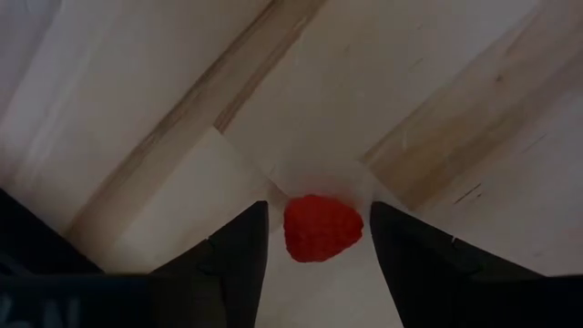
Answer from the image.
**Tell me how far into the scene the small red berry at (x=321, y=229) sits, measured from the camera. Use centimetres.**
9.6

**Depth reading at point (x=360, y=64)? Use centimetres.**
9.5

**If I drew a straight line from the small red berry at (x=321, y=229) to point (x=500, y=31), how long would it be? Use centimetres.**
8.0

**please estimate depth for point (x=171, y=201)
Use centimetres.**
12.5

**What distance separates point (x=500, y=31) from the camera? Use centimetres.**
8.6

